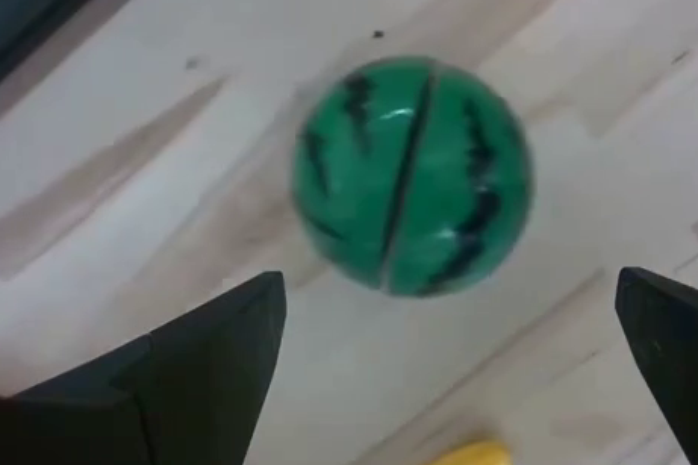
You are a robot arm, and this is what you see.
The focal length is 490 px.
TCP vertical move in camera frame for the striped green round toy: Up
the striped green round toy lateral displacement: Left 0.3 in
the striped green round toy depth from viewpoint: 4.1 in
